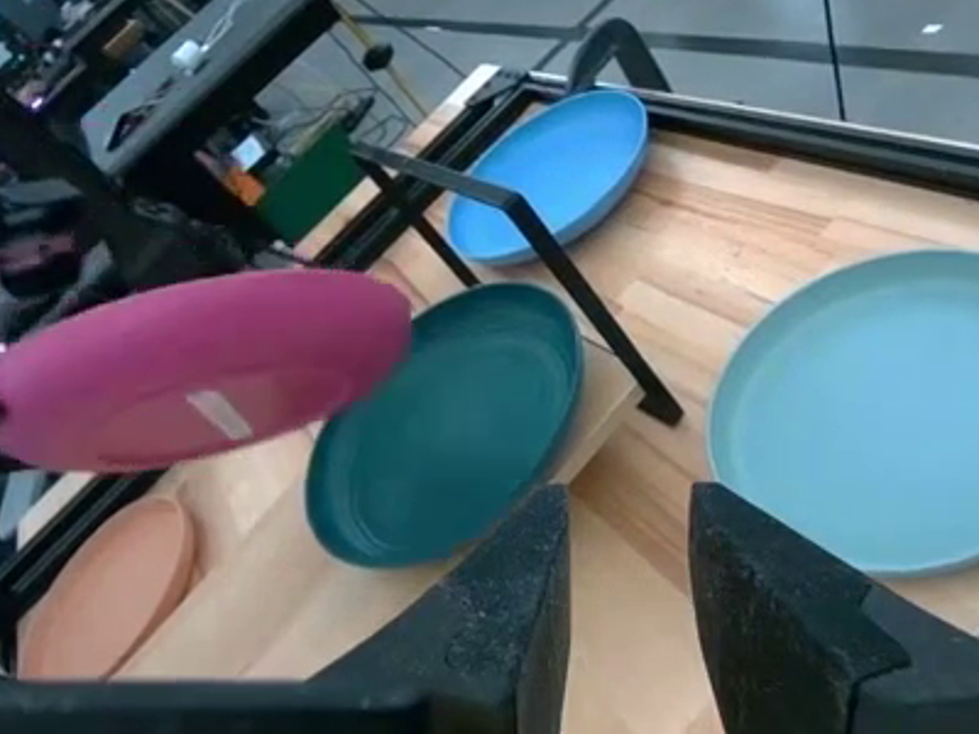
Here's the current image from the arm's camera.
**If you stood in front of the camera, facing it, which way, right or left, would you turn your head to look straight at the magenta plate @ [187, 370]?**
Right.

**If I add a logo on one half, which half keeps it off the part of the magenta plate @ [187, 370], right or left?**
Right.

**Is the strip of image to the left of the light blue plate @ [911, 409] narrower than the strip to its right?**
No.

